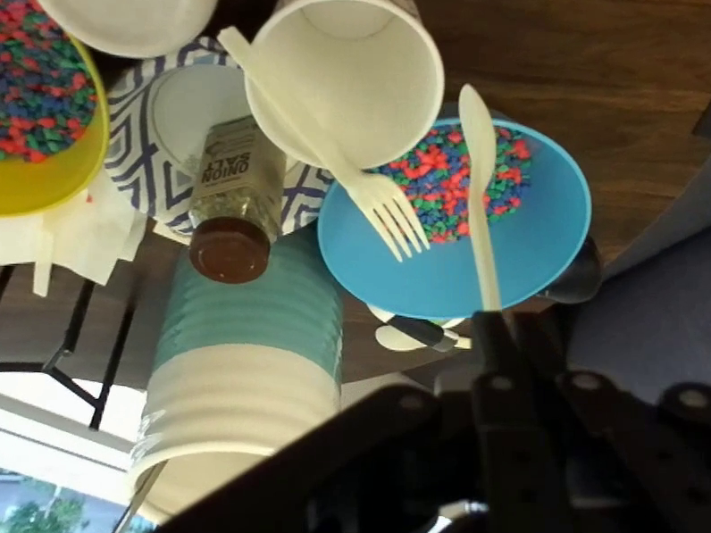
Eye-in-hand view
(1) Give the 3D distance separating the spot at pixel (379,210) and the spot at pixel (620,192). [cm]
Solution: 23.7 cm
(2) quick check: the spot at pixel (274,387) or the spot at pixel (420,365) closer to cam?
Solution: The spot at pixel (274,387)
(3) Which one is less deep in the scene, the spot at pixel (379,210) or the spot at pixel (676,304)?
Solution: The spot at pixel (379,210)
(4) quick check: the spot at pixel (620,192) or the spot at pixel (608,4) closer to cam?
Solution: The spot at pixel (608,4)
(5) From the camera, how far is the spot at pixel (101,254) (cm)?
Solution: 48.8 cm
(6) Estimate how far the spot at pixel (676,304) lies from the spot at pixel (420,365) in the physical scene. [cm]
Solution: 101.6 cm
